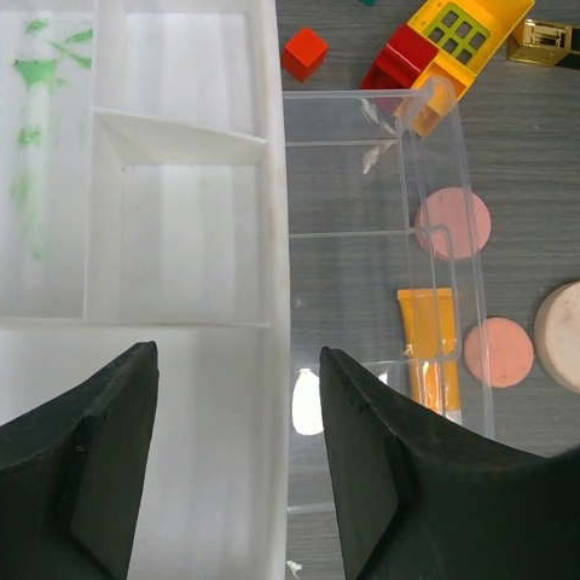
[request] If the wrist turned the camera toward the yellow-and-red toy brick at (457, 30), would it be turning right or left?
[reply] right
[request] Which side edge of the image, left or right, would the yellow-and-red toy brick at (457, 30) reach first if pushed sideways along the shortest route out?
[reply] right
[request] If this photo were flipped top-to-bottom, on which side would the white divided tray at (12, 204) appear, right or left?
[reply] left
